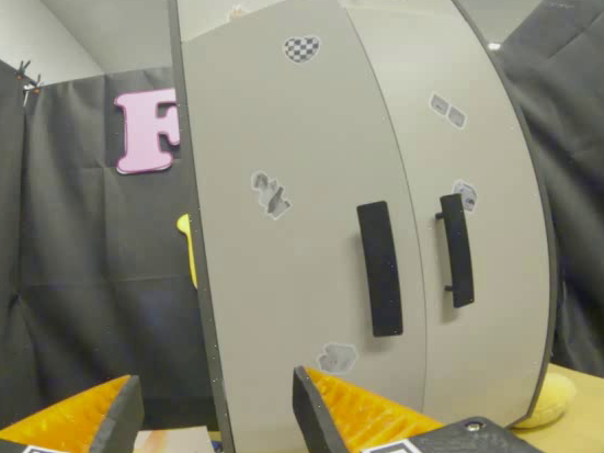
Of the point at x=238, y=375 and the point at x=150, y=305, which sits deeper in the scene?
The point at x=150, y=305
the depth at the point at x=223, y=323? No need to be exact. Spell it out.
Forty-four centimetres
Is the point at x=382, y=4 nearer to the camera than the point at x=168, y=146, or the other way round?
The point at x=382, y=4
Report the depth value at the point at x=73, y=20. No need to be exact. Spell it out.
One hundred eighty centimetres
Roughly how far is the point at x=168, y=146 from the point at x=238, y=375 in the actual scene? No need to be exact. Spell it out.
Eighty-five centimetres
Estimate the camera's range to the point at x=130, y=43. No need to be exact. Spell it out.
Two hundred twenty-nine centimetres
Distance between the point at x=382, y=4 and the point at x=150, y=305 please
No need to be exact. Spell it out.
Ninety-eight centimetres
